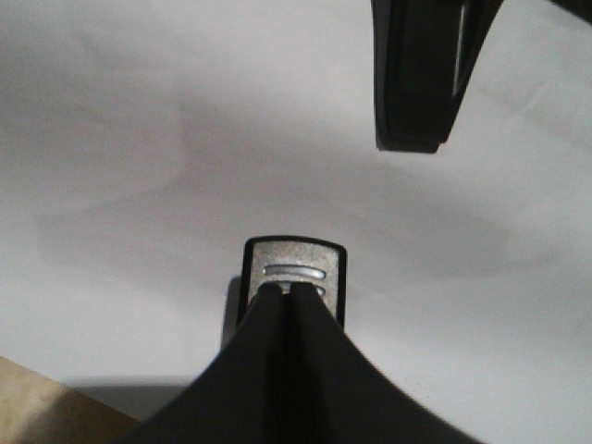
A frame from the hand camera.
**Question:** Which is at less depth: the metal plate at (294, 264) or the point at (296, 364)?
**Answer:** point at (296, 364)

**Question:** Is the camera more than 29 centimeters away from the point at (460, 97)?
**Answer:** no

